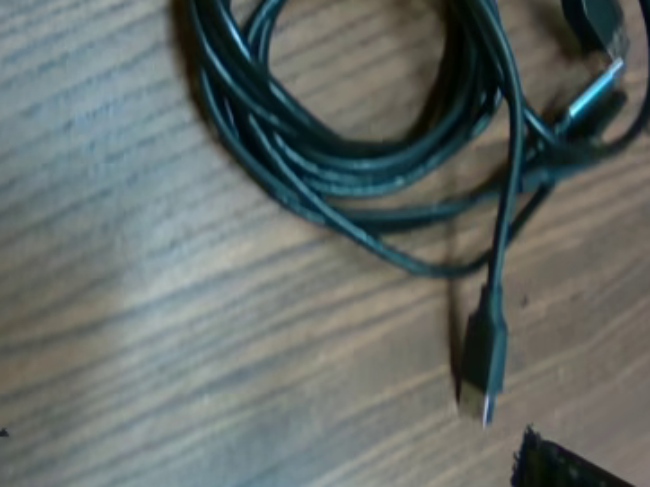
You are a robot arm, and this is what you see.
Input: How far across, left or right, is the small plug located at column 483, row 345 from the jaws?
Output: right: 3.2 in
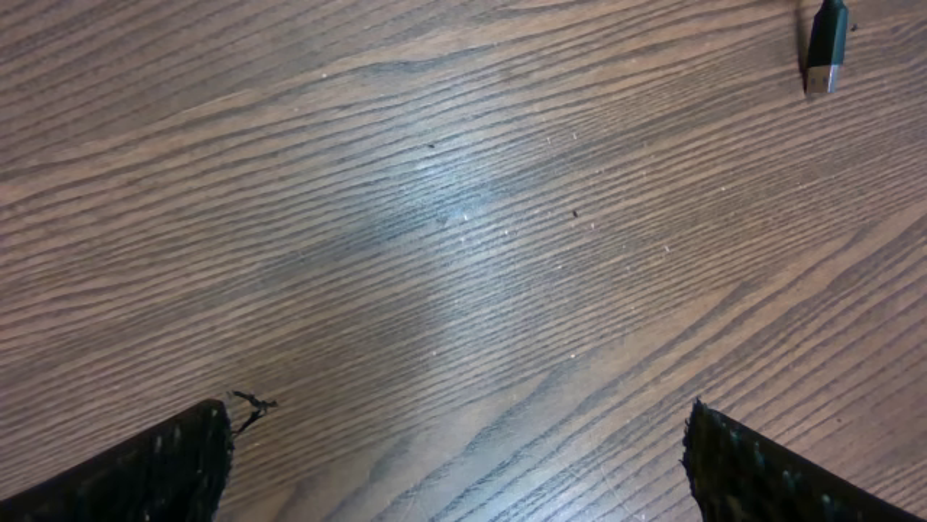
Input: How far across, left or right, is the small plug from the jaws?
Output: right: 6.9 in
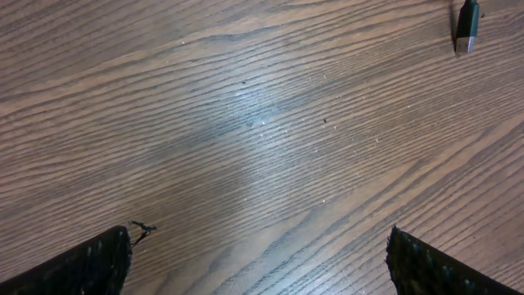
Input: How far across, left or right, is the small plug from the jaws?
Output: right: 6.9 in
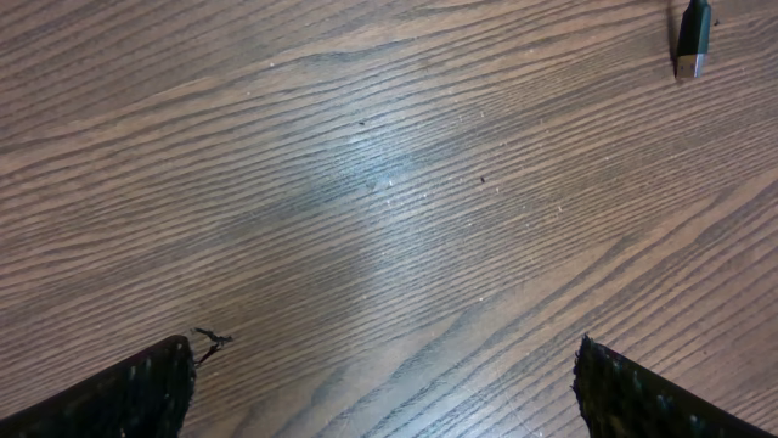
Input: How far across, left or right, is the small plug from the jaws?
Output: right: 6.9 in
